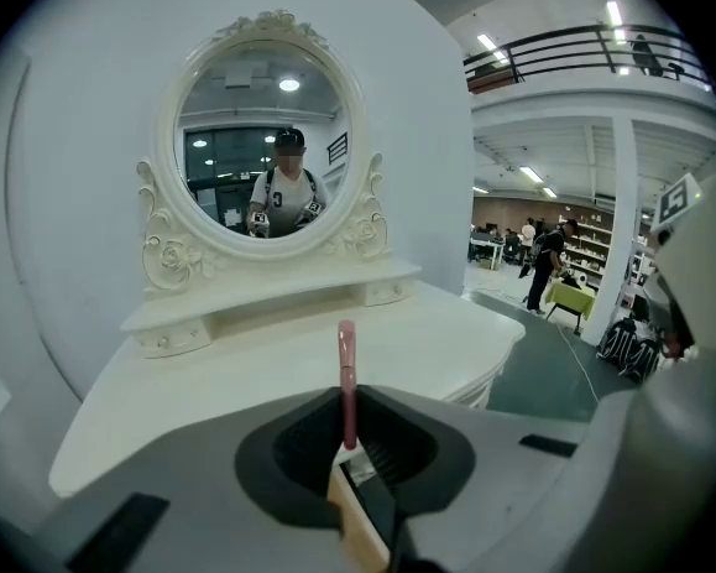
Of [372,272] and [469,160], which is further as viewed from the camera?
[469,160]

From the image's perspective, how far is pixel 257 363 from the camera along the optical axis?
0.946 feet

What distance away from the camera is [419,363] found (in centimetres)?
29.6

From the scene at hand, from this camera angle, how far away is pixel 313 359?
0.305 metres

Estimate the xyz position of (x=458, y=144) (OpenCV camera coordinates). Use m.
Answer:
(0.453, -0.638, 0.676)

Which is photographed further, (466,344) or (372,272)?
(372,272)

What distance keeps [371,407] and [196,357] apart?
392 mm

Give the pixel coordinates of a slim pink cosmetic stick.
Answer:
(346, 379)

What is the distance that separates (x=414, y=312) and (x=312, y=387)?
32.0 cm

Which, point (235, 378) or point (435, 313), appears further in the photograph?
point (435, 313)

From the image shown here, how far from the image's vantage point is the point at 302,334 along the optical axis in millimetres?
377

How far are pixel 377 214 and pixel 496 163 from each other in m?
4.853

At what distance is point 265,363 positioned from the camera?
29.0 centimetres

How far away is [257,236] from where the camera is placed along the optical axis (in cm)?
41.6

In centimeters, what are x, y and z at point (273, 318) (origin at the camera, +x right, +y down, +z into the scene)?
(-21.0, 8.0, 43.5)

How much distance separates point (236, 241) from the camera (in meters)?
0.378

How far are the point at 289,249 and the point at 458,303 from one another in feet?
1.600

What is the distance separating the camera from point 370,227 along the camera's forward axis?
1.764ft
